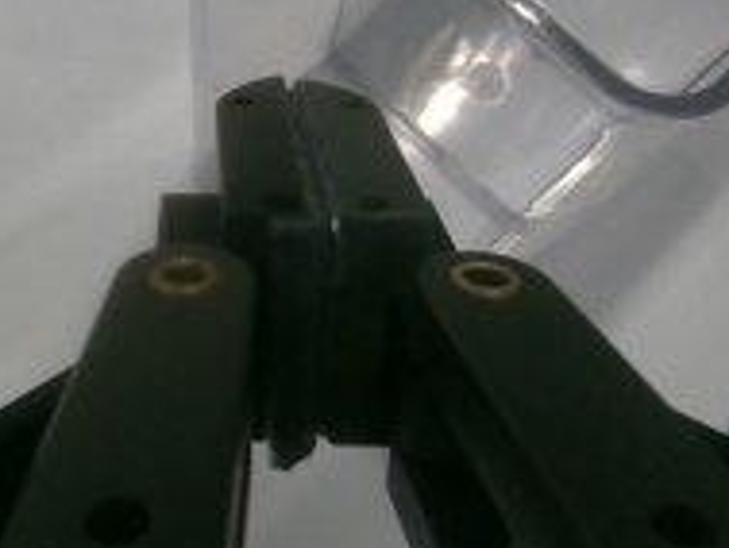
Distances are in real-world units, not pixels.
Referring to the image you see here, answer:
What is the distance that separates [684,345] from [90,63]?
13.3cm

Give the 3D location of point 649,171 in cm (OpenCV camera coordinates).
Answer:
(5.8, -2.2, 18.5)

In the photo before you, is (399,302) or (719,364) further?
(719,364)

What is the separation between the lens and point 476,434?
0.07 metres

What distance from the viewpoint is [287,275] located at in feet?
0.29

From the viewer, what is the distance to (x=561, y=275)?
17.4 cm

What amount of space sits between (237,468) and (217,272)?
0.03 meters

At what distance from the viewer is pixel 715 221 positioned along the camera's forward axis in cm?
18.4

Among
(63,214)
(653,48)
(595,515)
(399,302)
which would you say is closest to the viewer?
(595,515)

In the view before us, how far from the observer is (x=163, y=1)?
7.00 inches

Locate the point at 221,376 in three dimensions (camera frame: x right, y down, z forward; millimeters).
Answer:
(-12, 8, 68)

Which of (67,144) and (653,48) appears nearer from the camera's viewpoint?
(67,144)

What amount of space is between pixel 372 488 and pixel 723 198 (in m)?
0.10

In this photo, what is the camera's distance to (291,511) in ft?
0.49

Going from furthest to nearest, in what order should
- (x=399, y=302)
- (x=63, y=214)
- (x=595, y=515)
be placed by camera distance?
(x=63, y=214), (x=399, y=302), (x=595, y=515)

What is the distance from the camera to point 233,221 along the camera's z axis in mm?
90

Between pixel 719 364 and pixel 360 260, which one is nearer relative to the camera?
pixel 360 260

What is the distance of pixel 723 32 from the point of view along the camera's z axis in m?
0.20

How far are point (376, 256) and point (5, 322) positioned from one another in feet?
0.30

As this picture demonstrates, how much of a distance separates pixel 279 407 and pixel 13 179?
97 mm

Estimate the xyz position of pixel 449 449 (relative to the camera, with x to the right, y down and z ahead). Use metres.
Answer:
(0.007, 0.016, 0.082)

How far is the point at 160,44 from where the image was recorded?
17.5 centimetres

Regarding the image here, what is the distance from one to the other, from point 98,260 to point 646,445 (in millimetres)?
118
